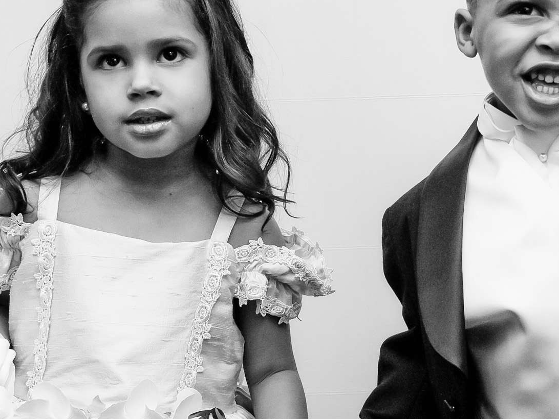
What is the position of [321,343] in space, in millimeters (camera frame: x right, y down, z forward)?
(83, 264, 1843)

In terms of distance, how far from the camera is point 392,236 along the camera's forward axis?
46.4 inches

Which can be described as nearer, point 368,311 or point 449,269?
point 449,269

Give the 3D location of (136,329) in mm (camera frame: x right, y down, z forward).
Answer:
(-175, 149, 1193)

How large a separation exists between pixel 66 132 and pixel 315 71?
61cm

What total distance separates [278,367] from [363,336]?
595mm

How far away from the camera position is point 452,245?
1.07m

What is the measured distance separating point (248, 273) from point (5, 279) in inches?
12.4

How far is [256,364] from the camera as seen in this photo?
126cm

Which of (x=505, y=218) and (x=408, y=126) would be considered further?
(x=408, y=126)

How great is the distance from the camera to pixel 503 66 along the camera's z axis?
40.3 inches

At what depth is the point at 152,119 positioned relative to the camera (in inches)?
45.9

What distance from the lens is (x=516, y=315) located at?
104 centimetres

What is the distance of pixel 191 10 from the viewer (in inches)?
48.1

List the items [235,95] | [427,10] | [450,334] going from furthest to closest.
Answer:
[427,10], [235,95], [450,334]

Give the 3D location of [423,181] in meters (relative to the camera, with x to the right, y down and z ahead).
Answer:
(0.18, -0.03, 1.16)

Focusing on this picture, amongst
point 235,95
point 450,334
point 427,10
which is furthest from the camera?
point 427,10

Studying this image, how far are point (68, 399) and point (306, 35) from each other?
2.94 feet

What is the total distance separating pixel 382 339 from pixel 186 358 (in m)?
0.73

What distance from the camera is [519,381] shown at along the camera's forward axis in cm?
105

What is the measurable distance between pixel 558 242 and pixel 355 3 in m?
0.85

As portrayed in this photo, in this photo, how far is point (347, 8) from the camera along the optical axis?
5.76ft

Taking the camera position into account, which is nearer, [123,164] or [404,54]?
[123,164]
